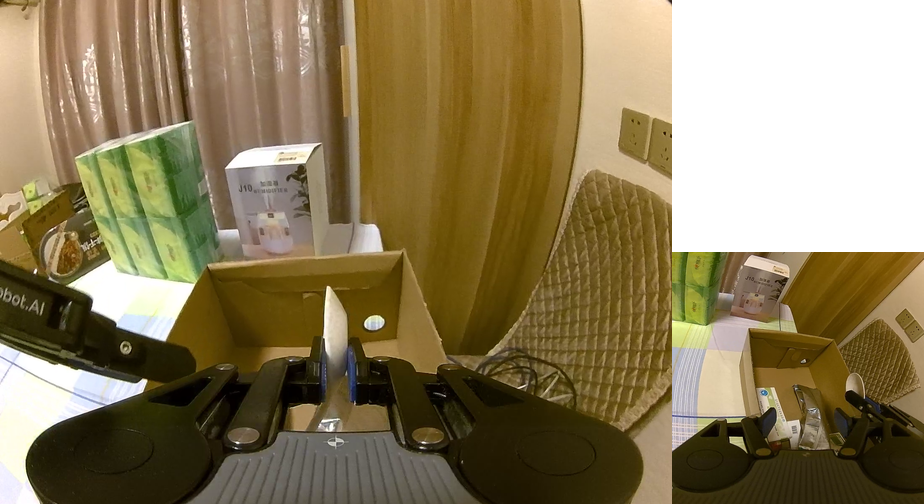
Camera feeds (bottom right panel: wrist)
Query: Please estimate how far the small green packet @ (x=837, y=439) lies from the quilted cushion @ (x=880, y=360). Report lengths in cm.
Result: ~49.7cm
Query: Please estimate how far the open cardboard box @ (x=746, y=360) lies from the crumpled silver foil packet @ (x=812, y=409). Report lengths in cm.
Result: ~16.0cm
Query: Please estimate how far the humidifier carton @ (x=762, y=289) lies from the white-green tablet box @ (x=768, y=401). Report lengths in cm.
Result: ~30.2cm
